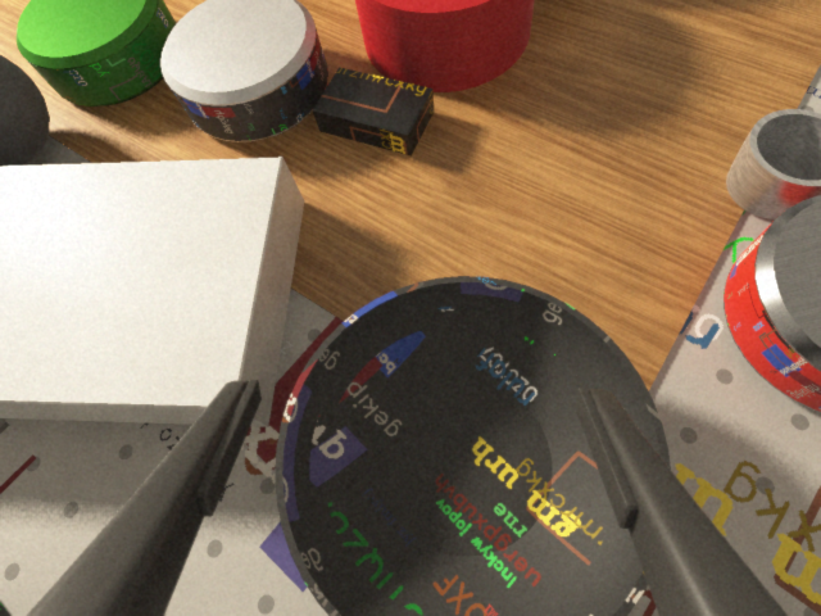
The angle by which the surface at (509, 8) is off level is 90°.
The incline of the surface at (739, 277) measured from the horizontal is 90°.
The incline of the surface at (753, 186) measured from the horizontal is 85°.
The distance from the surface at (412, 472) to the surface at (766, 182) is 190 mm.
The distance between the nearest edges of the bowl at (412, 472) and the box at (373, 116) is 95 mm.
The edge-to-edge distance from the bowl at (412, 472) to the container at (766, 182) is 107 mm.
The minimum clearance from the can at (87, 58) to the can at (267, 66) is 18 mm.
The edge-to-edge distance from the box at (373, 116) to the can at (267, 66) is 8 mm.
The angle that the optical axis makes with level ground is 65°.
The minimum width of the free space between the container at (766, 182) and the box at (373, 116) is 147 mm.
